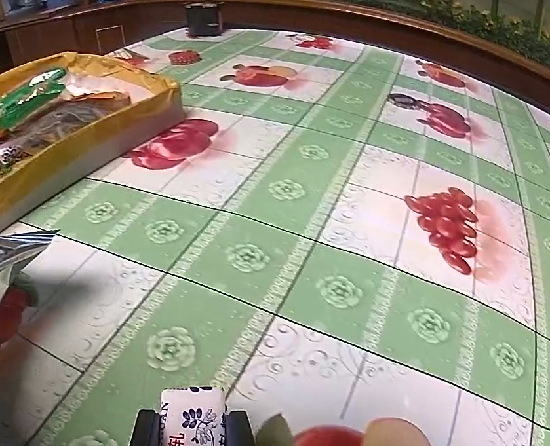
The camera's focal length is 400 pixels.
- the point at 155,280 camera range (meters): 0.196
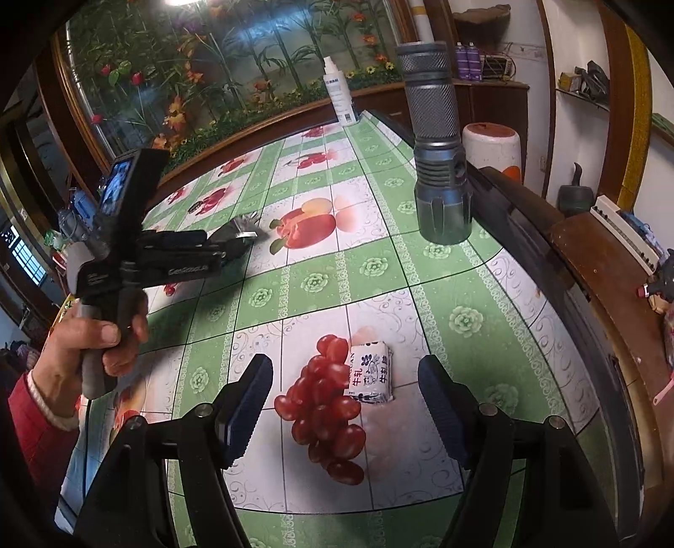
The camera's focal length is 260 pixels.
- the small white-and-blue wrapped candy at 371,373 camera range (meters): 0.132
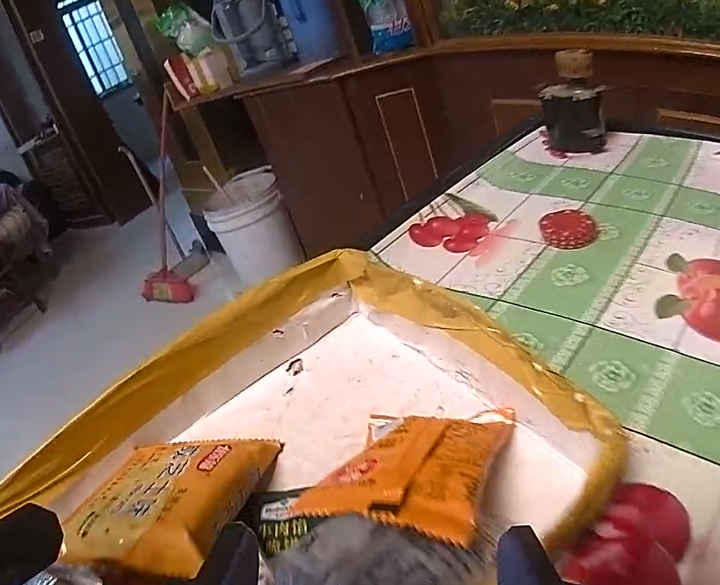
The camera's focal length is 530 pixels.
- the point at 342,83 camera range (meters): 1.310
